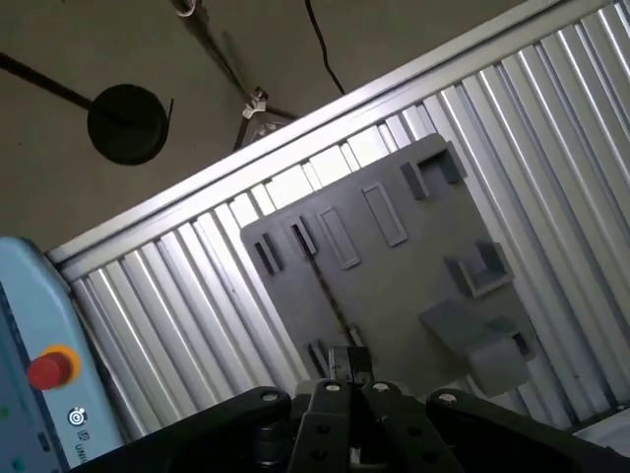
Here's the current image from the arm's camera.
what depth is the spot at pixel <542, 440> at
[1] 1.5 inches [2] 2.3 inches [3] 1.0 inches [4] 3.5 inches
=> 4
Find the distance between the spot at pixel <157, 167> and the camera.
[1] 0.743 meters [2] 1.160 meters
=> 2
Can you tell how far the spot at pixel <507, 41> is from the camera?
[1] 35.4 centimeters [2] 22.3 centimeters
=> 1
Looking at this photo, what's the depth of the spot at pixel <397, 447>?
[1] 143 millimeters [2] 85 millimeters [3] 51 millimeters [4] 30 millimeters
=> 2
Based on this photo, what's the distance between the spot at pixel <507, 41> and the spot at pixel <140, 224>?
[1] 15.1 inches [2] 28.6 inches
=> 1
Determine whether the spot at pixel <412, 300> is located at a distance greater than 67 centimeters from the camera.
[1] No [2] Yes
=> 1
